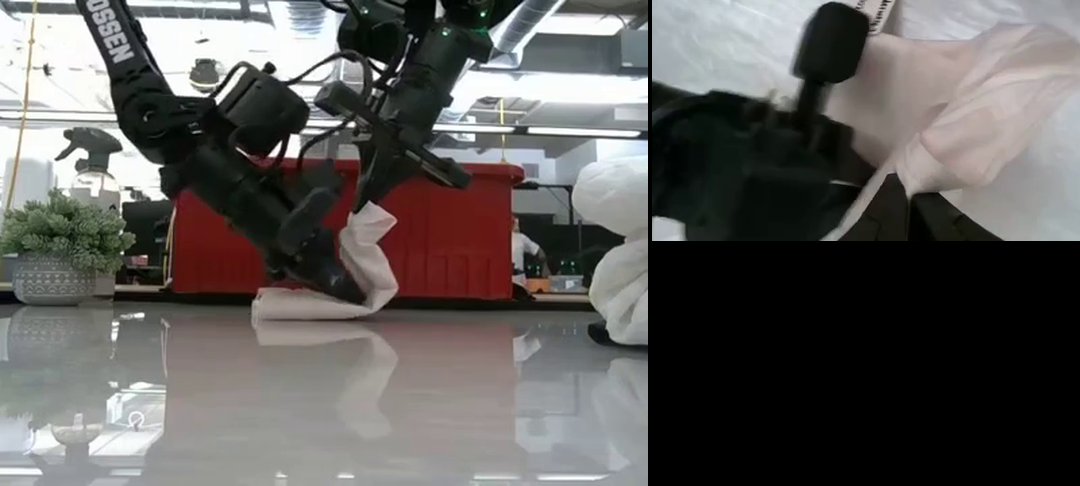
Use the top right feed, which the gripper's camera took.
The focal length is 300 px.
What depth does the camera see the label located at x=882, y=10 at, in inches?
approx. 9.5 in
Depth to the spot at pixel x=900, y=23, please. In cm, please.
approx. 23.9 cm
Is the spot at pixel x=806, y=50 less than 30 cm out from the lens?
yes
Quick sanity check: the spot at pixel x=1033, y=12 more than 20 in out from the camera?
no
